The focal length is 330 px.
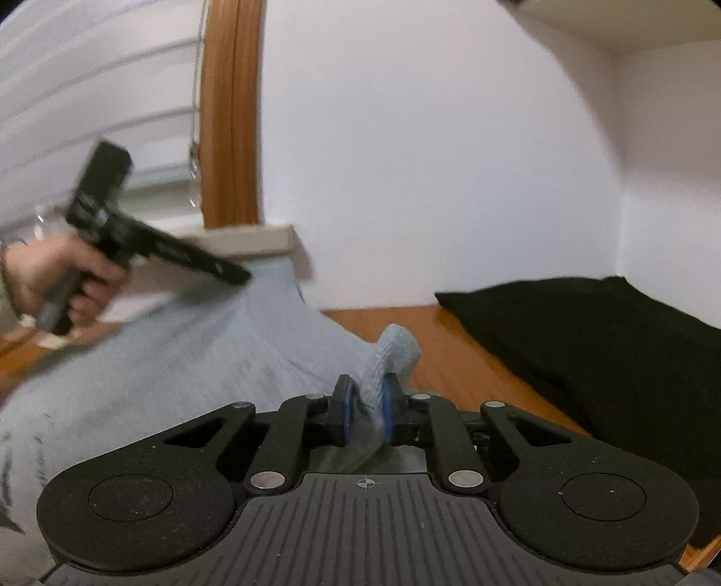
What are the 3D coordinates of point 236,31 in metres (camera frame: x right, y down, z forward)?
(-0.158, -0.345, 0.302)

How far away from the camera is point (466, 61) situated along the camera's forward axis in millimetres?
354

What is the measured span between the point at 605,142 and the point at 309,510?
59.2 cm

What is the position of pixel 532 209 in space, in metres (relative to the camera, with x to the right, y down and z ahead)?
(0.230, -0.142, 0.428)

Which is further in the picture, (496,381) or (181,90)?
(181,90)

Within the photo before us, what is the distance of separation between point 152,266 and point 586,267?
63.4 centimetres

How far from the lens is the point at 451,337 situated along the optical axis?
0.35 metres

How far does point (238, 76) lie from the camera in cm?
32.5

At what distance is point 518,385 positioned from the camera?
0.26 meters

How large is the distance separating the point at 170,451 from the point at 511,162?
47.5cm

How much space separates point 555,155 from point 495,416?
0.47 meters

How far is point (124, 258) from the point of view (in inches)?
9.62

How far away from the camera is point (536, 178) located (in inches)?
16.28

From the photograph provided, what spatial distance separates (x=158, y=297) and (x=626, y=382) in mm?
541

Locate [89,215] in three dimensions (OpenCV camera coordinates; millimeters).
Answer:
(-227, -80, 212)

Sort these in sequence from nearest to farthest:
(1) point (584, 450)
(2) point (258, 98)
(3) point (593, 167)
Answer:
(1) point (584, 450) → (2) point (258, 98) → (3) point (593, 167)

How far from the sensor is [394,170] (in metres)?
0.40

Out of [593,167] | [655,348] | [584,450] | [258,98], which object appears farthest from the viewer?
[593,167]

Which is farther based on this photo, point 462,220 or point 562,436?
point 462,220

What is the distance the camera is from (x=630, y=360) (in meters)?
0.24

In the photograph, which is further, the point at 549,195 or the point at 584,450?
the point at 549,195

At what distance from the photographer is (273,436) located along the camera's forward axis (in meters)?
0.08

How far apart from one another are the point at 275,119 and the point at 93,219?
245 millimetres
